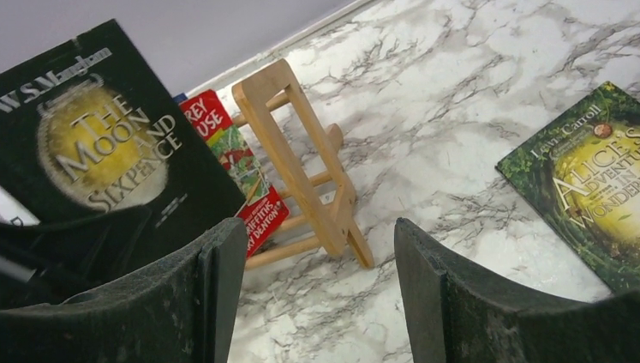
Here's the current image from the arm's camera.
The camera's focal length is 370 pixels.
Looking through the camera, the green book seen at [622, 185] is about 36.8 cm away.
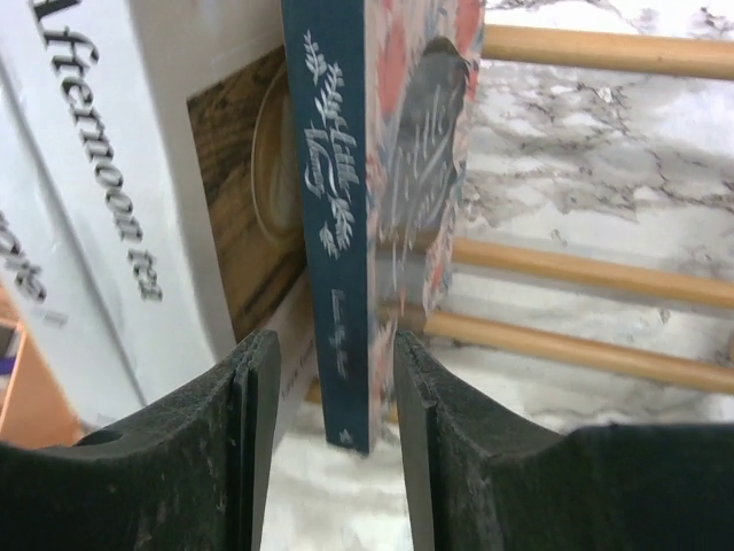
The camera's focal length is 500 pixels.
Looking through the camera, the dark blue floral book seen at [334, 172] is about 13.9 cm away.
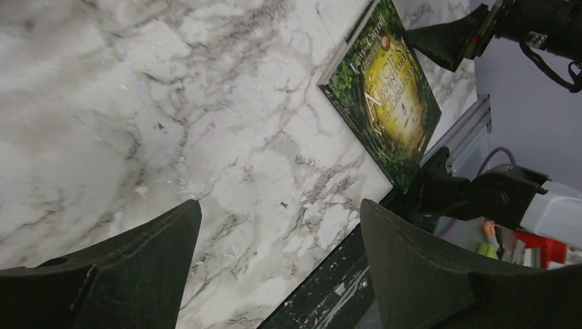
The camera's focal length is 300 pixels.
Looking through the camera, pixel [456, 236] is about 59.8 cm away.
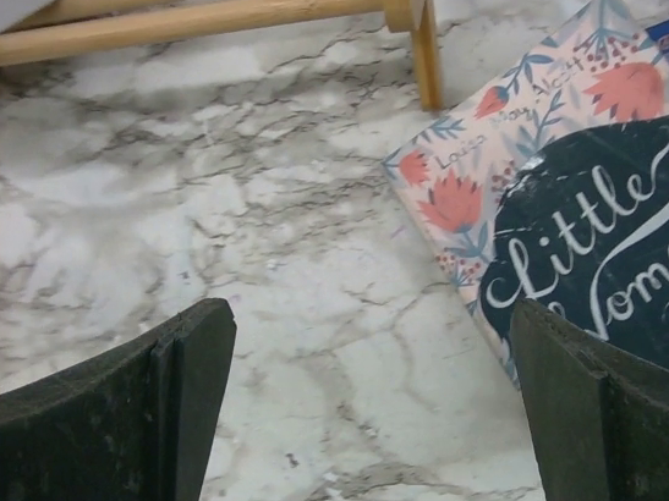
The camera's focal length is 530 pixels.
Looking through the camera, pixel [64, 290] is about 38.9 cm away.
